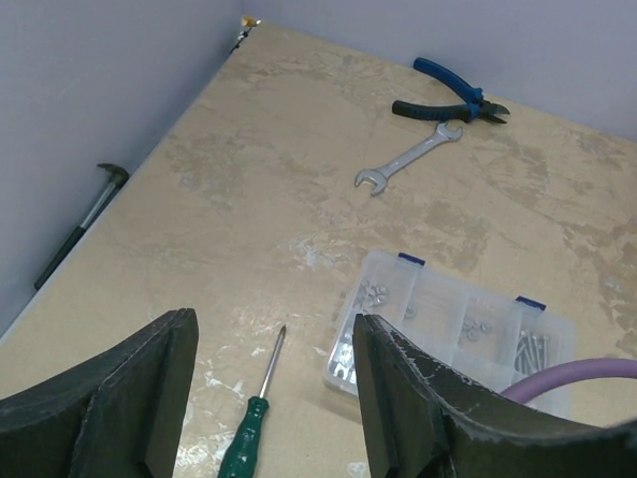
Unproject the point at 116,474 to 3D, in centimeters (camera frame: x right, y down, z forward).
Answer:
(-3.6, 4.2, 8.0)

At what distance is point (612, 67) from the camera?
57.3 cm

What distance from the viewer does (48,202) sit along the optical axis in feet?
1.48

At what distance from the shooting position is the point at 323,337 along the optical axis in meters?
0.44

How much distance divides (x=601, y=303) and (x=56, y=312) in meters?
0.55

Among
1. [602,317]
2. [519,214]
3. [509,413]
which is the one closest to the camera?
[509,413]

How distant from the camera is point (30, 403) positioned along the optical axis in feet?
0.24

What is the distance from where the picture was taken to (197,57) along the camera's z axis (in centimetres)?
62.1

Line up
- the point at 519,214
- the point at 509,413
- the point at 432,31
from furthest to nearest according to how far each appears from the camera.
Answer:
the point at 432,31, the point at 519,214, the point at 509,413

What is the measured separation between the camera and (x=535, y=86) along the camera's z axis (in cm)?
62.7

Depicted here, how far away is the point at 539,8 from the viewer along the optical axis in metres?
0.55

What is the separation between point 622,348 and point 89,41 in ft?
1.97

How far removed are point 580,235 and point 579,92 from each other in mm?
204

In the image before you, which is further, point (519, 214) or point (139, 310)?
point (519, 214)

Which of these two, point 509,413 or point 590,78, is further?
point 590,78

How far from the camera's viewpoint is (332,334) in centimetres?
44.2

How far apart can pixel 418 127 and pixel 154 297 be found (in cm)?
38.6

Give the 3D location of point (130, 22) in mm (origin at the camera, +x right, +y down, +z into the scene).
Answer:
(-196, -226, 473)

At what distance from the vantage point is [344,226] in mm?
511

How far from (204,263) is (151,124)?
219mm

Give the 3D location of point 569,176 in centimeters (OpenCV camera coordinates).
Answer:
(31.1, -7.7, 58.4)

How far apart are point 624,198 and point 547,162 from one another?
0.322ft

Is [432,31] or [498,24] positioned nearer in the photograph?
[498,24]
